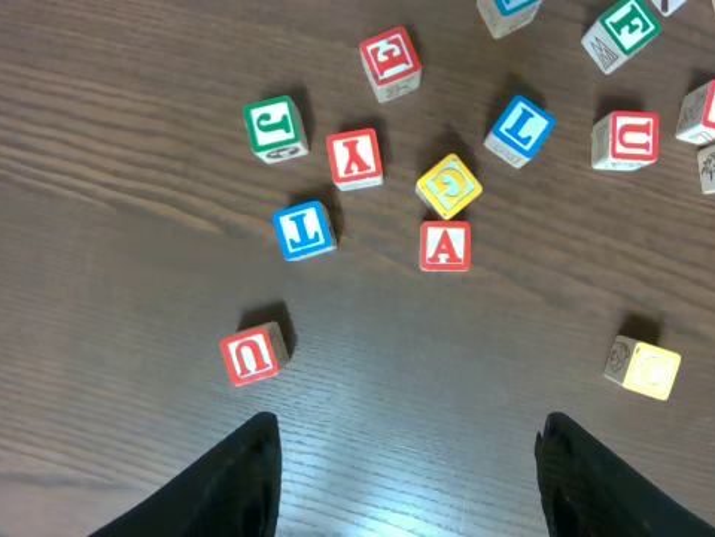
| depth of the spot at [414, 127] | 12.7 inches |
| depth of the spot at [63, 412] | 13.5 inches |
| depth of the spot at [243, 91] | 13.1 inches |
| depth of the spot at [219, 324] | 13.2 inches |
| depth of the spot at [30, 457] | 13.6 inches |
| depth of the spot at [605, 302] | 12.3 inches |
